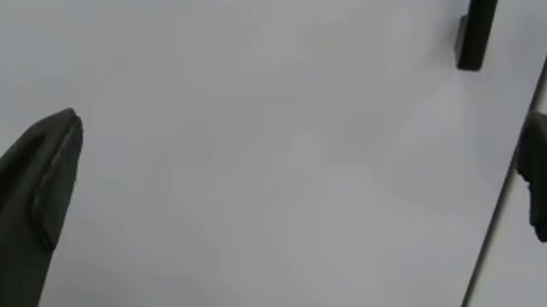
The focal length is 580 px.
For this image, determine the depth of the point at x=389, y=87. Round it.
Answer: 31 centimetres
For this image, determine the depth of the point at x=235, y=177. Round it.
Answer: 38 centimetres
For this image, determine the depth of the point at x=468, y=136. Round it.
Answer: 31 centimetres
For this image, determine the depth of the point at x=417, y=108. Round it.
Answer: 31 centimetres
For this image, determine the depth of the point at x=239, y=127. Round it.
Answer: 35 centimetres
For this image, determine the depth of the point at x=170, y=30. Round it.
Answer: 32 centimetres
